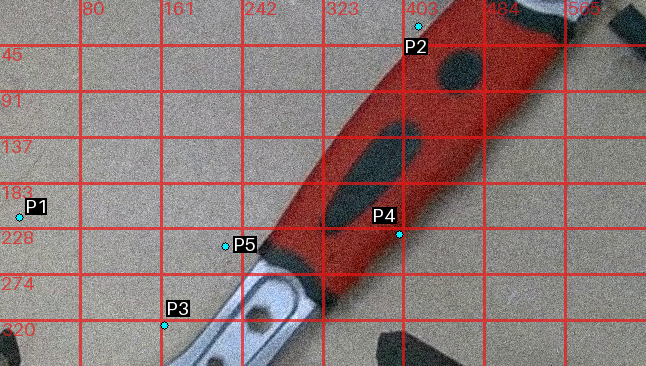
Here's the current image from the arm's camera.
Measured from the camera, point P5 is 9.8 in away.
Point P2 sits 9.7 in from the camera.
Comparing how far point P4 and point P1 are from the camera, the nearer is point P4.
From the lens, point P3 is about 9.8 in away.
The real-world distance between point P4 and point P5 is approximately 2.3 in.
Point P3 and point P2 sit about 5.1 in from each other.
